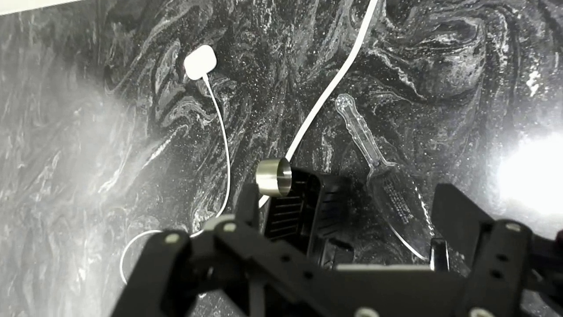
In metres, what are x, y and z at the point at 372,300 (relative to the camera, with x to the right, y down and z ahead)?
(0.021, 0.033, 0.076)

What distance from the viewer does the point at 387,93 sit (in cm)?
44.9

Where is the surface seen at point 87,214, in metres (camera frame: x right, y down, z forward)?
(-0.426, 0.120, 0.700)

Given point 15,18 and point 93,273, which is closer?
point 93,273

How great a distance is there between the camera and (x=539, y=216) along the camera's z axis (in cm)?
36.5

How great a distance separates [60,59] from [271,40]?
1.946 feet

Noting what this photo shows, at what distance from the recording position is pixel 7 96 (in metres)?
0.892

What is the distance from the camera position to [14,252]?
805 mm

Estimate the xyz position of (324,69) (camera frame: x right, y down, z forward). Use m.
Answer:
(0.062, -0.136, 0.492)

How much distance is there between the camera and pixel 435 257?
0.402 m

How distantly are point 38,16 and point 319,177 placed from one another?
3.096ft

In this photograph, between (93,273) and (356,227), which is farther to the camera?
(93,273)

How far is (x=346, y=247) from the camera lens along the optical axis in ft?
1.487

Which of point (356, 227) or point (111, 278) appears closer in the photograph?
point (356, 227)

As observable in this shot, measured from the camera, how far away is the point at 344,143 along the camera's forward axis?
1.536ft

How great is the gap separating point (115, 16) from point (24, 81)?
360 mm

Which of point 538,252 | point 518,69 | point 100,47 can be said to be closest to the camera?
point 538,252

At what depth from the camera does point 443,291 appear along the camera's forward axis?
87mm

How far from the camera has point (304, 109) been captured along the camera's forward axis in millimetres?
500

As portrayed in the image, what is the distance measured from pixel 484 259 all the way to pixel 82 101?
0.853m

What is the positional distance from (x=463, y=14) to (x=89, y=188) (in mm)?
760

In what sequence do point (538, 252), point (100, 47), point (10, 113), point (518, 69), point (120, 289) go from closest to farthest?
point (538, 252) < point (518, 69) < point (120, 289) < point (100, 47) < point (10, 113)

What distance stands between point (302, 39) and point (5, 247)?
2.966ft
